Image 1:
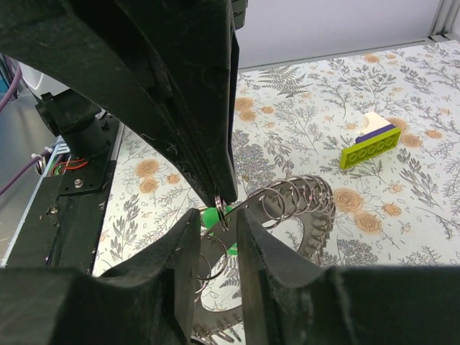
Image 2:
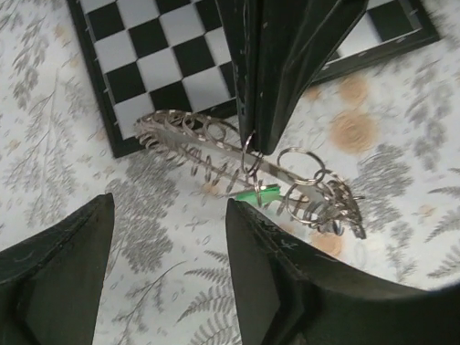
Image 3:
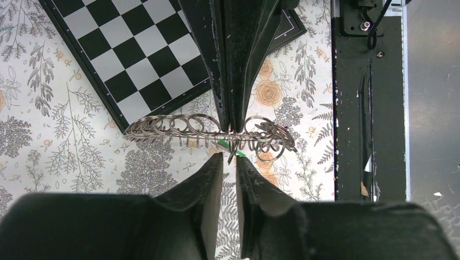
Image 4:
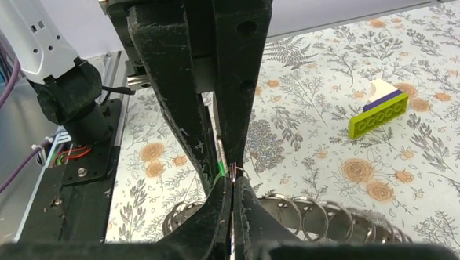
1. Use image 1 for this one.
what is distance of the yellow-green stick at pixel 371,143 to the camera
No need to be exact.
44 cm
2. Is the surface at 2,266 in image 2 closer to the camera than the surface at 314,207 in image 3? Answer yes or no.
no
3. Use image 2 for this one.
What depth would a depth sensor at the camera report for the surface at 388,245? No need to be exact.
37 cm
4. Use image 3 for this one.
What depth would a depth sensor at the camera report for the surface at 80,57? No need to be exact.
33 cm
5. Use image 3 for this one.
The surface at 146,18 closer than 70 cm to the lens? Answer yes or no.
yes
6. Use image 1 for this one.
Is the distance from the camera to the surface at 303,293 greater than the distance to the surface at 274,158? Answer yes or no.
no
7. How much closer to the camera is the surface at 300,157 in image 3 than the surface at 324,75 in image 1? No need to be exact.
26 cm
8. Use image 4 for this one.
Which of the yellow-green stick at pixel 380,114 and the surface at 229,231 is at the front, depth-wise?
the surface at 229,231
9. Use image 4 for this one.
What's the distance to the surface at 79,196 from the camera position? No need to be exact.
49 cm
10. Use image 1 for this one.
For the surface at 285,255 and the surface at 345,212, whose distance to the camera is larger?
the surface at 345,212
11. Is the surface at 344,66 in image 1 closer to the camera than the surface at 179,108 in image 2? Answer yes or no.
no
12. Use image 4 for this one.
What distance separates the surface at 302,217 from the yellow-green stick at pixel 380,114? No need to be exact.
19 cm
